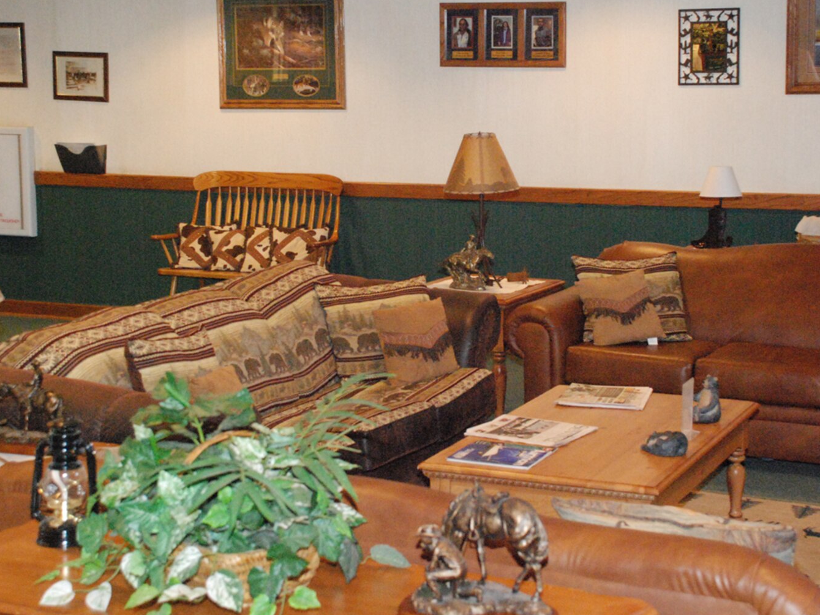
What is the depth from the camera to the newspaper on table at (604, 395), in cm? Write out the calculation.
Opposite edges: (560, 396), (647, 399)
Physical size across the line of sight ≈ 35.2 cm
Apparent size = √((647 − 560)² + (399 − 396)²) = 87 px
Focal length ≈ 1210 px
Depth = focal length × physical size ÷ apparent size = 1210 × 35.2 ÷ 87 = 489.6 cm
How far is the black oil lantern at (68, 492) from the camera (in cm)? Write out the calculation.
Opposite edges: (70, 420), (58, 547)
Physical size across the line of sight ≈ 25.3 cm
Apparent size = √((70 − 58)² + (547 − 420)²) = 128 px
Depth = focal length × physical size ÷ apparent size = 1210 × 25.3 ÷ 128 = 239.2 cm
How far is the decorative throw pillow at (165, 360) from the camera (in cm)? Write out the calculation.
Opposite edges: (127, 368), (215, 351)
Physical size across the line of sight ≈ 30.5 cm
Apparent size = √((215 − 127)² + (368 − 351)²) = 90 px
Depth = focal length × physical size ÷ apparent size = 1210 × 30.5 ÷ 90 = 410.1 cm
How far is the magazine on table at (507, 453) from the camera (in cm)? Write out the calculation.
Opposite edges: (447, 459), (553, 449)
Physical size across the line of sight ≈ 35.4 cm
Apparent size = √((553 − 447)² + (459 − 449)²) = 106 px
Depth = focal length × physical size ÷ apparent size = 1210 × 35.4 ÷ 106 = 404.1 cm
